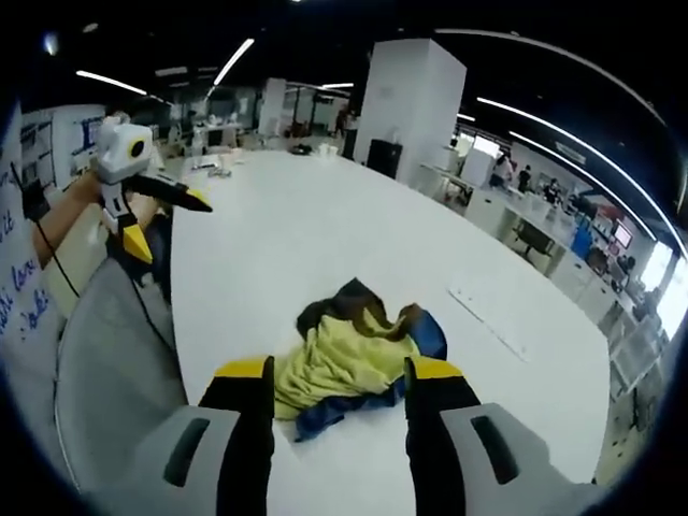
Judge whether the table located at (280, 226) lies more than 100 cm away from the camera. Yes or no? No.
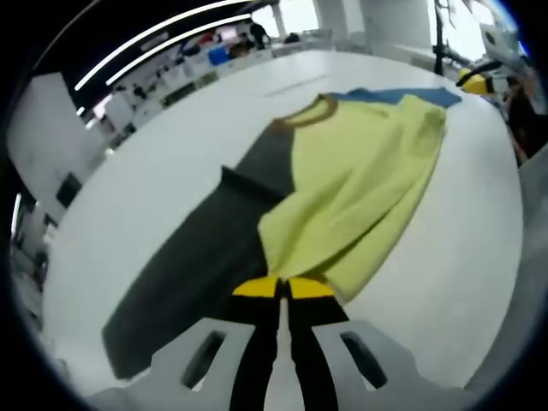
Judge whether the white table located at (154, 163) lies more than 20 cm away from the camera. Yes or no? Yes.
